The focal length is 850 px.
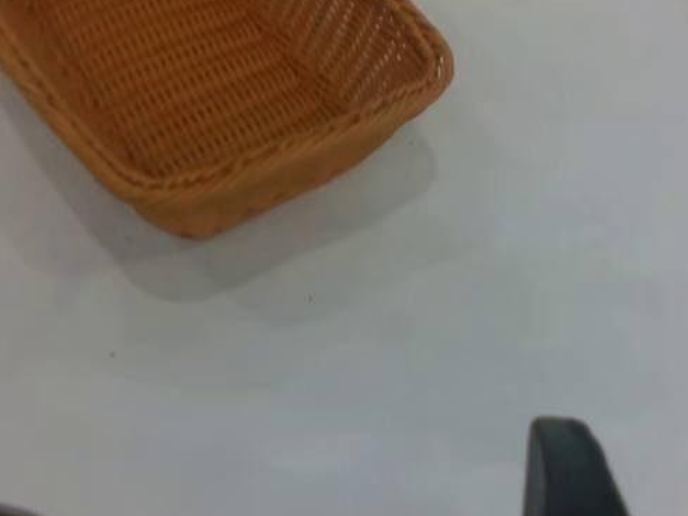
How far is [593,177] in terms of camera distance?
0.531 m

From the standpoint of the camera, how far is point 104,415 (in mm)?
430

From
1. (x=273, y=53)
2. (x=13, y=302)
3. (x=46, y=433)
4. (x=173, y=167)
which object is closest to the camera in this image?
(x=46, y=433)

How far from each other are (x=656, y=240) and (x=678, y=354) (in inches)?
2.92

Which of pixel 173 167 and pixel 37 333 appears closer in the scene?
pixel 37 333

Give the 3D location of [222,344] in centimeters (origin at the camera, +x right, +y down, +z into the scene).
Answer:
(-6.5, 4.6, 45.4)

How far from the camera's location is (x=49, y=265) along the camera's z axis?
18.52 inches

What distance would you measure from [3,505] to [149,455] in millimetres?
69

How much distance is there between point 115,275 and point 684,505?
321mm

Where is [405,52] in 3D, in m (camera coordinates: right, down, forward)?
(0.034, -0.112, 0.465)

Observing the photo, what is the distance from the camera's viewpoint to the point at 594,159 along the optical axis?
539 millimetres

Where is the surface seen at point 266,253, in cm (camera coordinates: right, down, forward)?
(-4.4, -0.3, 48.5)

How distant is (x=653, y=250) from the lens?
0.507 meters

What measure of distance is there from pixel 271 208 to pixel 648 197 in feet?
0.761

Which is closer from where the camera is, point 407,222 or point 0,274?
point 0,274

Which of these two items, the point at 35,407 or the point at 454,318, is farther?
the point at 454,318

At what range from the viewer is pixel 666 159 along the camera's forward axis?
0.543 m

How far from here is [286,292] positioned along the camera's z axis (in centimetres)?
47.3

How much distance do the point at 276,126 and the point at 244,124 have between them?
0.76 inches

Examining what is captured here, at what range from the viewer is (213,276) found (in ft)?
1.557

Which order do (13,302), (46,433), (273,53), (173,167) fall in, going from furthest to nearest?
1. (273,53)
2. (173,167)
3. (13,302)
4. (46,433)

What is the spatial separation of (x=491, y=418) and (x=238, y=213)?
0.174 metres

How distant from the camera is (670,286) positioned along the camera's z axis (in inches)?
19.49
